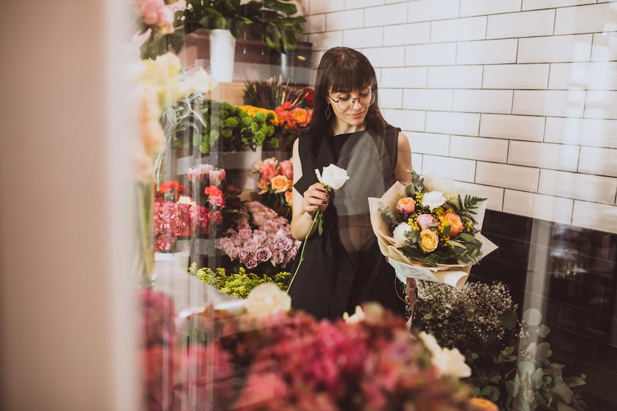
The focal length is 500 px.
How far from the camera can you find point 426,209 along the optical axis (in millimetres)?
1043

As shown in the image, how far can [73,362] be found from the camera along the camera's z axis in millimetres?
1046

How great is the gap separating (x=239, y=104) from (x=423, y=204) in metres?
0.44

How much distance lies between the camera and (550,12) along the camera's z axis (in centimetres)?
105

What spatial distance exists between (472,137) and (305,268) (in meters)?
0.47

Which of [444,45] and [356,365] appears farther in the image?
[444,45]

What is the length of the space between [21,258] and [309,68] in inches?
28.9

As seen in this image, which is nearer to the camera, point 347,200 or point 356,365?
point 356,365

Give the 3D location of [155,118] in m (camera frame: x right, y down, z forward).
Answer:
(-0.29, -0.17, 0.95)

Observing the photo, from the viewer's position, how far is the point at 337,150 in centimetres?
105

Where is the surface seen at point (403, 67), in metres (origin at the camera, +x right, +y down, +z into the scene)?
(0.21, -0.30, 1.08)

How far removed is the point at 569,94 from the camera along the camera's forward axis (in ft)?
3.53

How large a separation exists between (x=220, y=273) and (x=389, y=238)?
1.17 feet

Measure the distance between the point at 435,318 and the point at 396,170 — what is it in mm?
329

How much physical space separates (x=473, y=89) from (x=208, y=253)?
26.3 inches

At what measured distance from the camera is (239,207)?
3.49ft

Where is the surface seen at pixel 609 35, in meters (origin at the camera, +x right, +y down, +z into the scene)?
(0.63, -0.36, 1.04)

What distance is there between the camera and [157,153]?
3.15 feet

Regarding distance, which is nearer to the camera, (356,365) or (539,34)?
(356,365)

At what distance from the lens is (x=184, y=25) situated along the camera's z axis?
0.98 meters

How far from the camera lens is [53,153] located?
1.01 m
